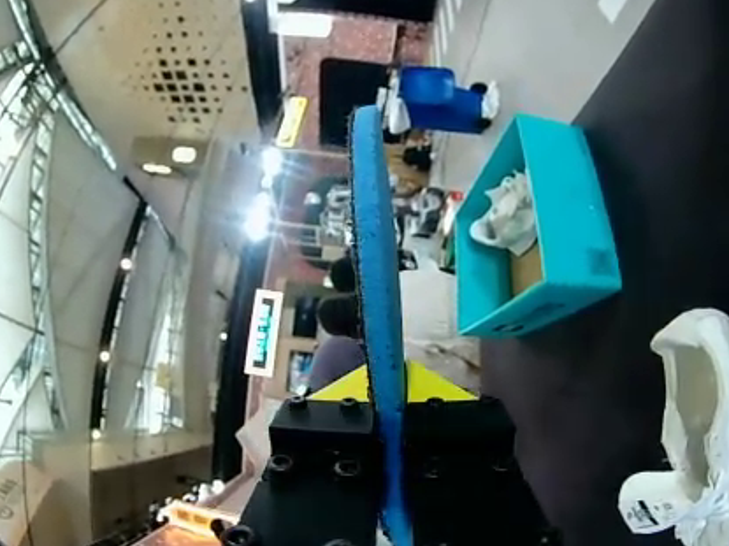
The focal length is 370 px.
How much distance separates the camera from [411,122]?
3086 mm

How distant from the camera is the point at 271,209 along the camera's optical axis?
7.024 meters

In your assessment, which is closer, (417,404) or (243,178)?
(417,404)

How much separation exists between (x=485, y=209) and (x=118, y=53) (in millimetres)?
7981

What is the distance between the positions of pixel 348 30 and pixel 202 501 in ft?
29.298

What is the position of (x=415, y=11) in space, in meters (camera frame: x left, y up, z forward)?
(-0.835, 4.603, 5.317)

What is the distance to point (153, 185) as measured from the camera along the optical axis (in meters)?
6.262

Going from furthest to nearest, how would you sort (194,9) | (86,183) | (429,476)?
(194,9), (86,183), (429,476)

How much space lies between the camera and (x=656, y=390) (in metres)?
0.343

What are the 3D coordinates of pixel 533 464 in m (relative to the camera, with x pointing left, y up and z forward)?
(-0.322, -0.395, 0.614)

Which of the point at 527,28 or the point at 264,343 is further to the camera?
the point at 264,343

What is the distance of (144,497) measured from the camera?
15.640 ft

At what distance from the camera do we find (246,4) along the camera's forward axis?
513.5 centimetres

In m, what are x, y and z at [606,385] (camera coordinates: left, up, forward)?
(-0.351, -0.180, 0.446)

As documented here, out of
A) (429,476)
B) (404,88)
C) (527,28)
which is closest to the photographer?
(429,476)

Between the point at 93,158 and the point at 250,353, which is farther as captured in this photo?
the point at 250,353

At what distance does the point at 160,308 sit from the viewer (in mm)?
6418

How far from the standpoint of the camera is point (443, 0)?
4.844 m

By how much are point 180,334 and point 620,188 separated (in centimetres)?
745.6

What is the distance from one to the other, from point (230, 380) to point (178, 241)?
9.600ft

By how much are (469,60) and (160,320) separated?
6.764 m

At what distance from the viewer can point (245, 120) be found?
6497mm

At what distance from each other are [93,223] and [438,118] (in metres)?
5.401
